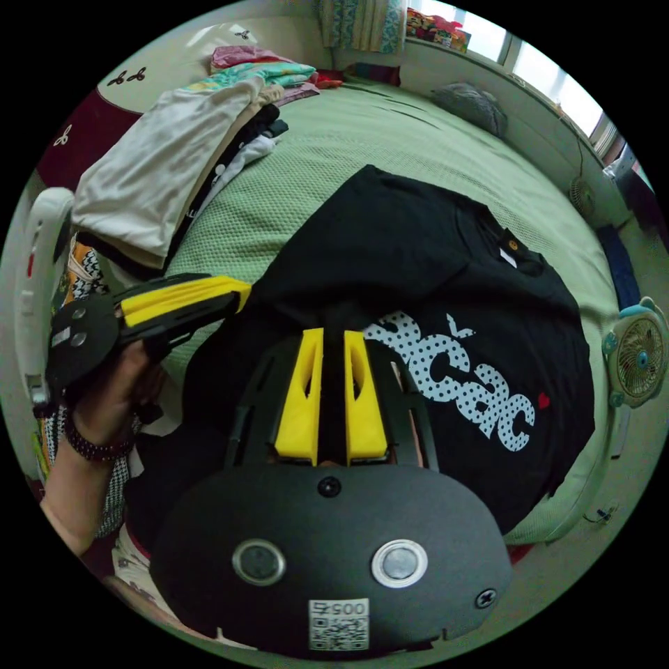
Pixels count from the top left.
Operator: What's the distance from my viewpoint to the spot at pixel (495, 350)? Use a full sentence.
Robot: The spot at pixel (495, 350) is at a depth of 195 mm.
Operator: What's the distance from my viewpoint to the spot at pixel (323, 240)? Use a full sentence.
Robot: The spot at pixel (323, 240) is at a depth of 210 mm.
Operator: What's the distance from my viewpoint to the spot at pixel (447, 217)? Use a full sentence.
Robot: The spot at pixel (447, 217) is at a depth of 229 mm.
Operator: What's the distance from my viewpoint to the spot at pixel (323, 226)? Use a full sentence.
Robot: The spot at pixel (323, 226) is at a depth of 213 mm.
